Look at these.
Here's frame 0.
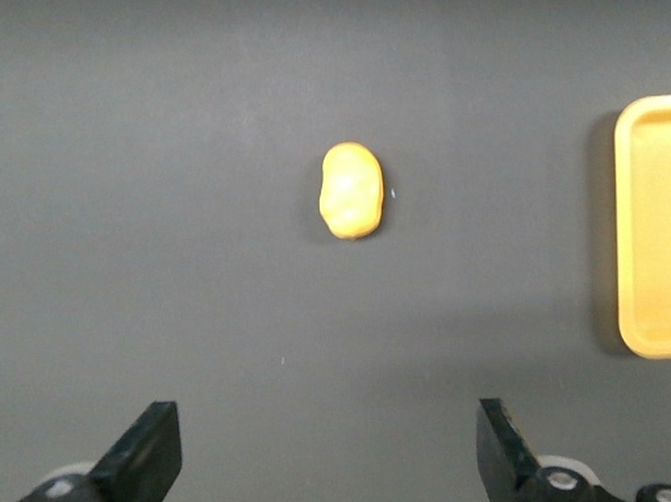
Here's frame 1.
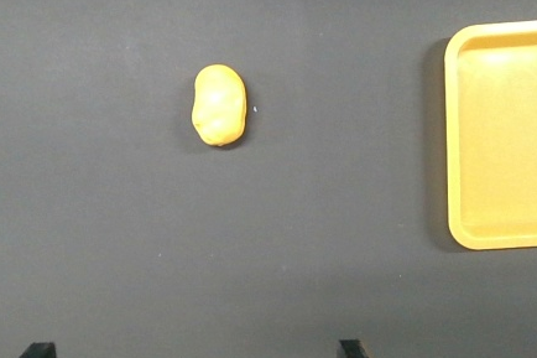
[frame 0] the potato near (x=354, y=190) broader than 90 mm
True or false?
false
